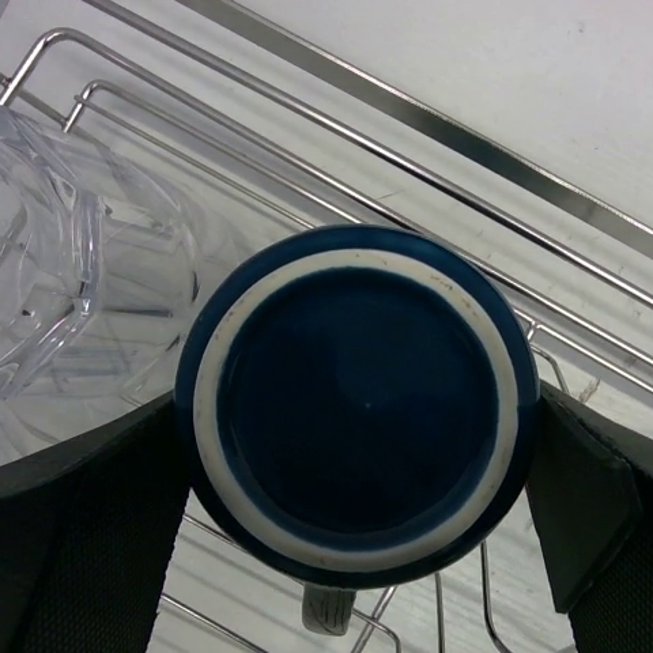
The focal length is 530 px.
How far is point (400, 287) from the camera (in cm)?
11.3
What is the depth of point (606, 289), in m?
0.231
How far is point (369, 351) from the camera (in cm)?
11.7
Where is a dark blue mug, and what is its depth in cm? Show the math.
Pixel: (355, 408)
Edges: (237, 269), (477, 544)
Size in pixels = √((477 − 237)² + (544 − 269)²) = 365 px
Real size ≈ 7.9 cm
Distance from the camera = focal length × real size / size in pixels = 530 × 7.9 / 365 = 11.5 cm
